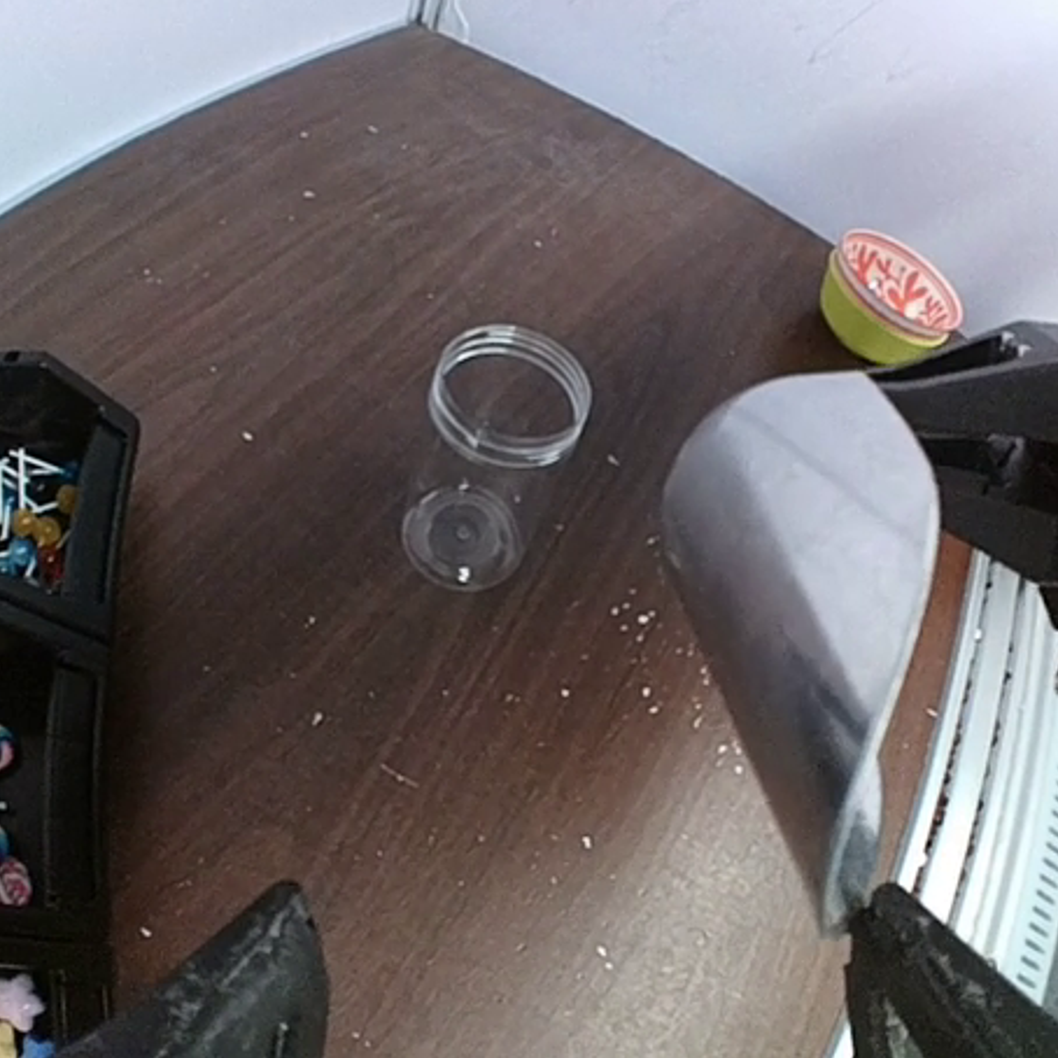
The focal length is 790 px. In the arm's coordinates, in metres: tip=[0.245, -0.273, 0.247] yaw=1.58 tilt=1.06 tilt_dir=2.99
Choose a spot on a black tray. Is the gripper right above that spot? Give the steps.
Black tray: at (29, 399)
Going straight down, the gripper lands at: (429, 981)
Offset right in the image ≈ -0.221 m
Offset up in the image ≈ 0.209 m
Image right, in the arm's axes = (cos(yaw), sin(yaw)) = (cos(1.58), sin(1.58)) = (-0.009, 1.000)
Image up, in the arm's axes = (-sin(yaw), cos(yaw)) = (-1.000, -0.009)
Move = offset right × image right + offset up × image up = -0.221 × (-0.009, 1.000) + 0.209 × (-1.000, -0.009) = (-0.207, -0.223) m
Goal = tip + move = (0.245, -0.273) + (-0.207, -0.223) = (0.038, -0.496) m
Length of the move = √((-0.207)² + (-0.223)²) = 0.304 m
Lined up (within 0.02 m)? 0.304 ≥ 0.02, so no
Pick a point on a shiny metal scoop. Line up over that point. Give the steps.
Shiny metal scoop: at (800, 497)
Going straight down, the gripper lands at: (429, 981)
Offset right in the image ≈ 0.021 m
Offset up in the image ≈ 0.053 m
Image right, in the arm's axes = (cos(yaw), sin(yaw)) = (cos(1.58), sin(1.58)) = (-0.009, 1.000)
Image up, in the arm's axes = (-sin(yaw), cos(yaw)) = (-1.000, -0.009)
Move = offset right × image right + offset up × image up = 0.021 × (-0.009, 1.000) + 0.053 × (-1.000, -0.009) = (-0.053, 0.021) m
Goal = tip + move = (0.245, -0.273) + (-0.053, 0.021) = (0.192, -0.252) m
Length of the move = √((-0.053)² + 0.021²) = 0.057 m
Lined up to begin with (within 0.02 m)? 0.057 ≥ 0.02, so no
